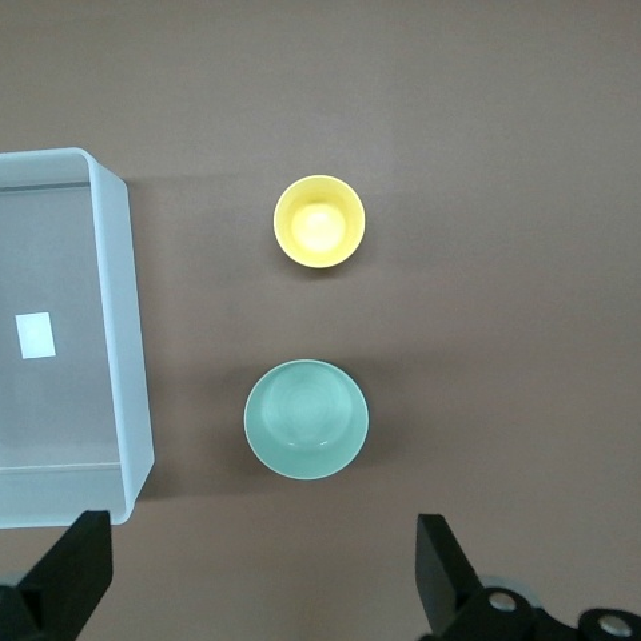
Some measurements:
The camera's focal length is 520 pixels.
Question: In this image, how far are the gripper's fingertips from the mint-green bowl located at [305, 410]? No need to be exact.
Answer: 15 inches

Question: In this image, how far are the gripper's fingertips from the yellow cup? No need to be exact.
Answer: 15 inches

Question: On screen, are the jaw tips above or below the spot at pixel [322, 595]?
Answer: above

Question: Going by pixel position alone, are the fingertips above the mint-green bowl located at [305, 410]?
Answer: no

